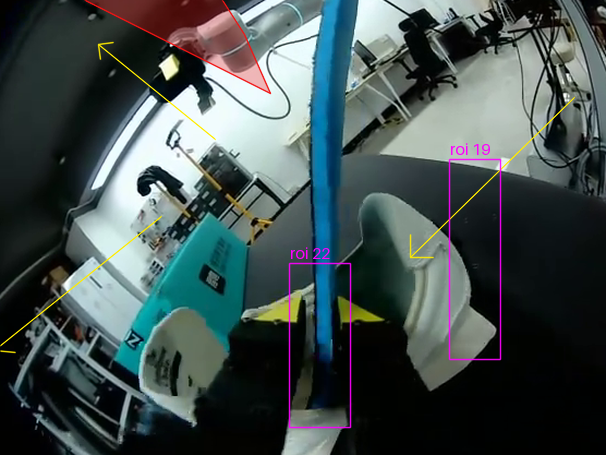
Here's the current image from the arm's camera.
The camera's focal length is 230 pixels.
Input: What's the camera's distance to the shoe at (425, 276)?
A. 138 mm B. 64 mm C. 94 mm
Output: C
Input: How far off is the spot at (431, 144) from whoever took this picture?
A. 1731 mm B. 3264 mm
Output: A
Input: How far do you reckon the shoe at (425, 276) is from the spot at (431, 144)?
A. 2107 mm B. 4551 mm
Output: A
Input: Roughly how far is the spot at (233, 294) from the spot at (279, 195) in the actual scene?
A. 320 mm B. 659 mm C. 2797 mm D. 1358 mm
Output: C
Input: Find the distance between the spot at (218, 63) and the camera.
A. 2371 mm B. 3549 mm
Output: A
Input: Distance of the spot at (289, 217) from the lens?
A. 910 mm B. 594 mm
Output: B
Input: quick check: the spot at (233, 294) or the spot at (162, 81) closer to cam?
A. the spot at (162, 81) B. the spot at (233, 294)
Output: A
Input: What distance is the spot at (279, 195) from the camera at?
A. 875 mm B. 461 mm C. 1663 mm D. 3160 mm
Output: D
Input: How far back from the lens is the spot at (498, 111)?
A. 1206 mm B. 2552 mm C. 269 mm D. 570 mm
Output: A
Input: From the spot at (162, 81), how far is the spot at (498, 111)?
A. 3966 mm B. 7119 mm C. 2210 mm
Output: C
